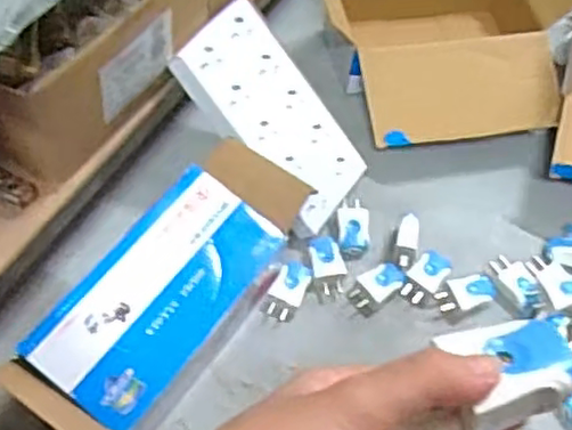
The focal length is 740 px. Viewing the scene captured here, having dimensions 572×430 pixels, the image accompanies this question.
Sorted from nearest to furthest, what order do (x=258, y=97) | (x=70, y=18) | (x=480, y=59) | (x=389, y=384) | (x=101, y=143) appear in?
(x=389, y=384) < (x=70, y=18) < (x=101, y=143) < (x=258, y=97) < (x=480, y=59)

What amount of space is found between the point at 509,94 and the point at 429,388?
61.4cm

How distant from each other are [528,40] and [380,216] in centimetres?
24.7

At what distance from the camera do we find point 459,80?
77.1 cm

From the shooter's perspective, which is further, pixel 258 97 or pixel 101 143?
pixel 258 97

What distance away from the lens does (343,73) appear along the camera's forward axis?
819 mm

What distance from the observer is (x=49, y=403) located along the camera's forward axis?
547 millimetres

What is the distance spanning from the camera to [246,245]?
645 millimetres

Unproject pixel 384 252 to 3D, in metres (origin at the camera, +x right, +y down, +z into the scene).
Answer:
(0.096, 0.036, 0.725)

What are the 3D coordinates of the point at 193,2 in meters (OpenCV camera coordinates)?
(-0.079, -0.181, 0.630)

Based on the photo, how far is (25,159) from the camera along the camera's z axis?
0.572 m

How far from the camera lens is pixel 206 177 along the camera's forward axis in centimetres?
65.4

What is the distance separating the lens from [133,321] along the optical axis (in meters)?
0.593

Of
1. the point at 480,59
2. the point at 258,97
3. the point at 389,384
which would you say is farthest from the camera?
the point at 480,59

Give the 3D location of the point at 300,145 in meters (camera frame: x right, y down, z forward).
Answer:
(0.014, -0.066, 0.709)

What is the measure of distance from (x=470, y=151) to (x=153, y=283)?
0.383 m

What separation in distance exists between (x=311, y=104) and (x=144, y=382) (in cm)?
30.9

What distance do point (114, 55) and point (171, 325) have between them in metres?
0.217

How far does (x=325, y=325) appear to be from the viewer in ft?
2.275

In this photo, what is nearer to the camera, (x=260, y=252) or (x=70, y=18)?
(x=70, y=18)

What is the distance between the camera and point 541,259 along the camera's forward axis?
0.727 m

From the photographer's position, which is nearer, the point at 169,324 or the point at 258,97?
the point at 169,324

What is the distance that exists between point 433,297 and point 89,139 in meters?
0.341
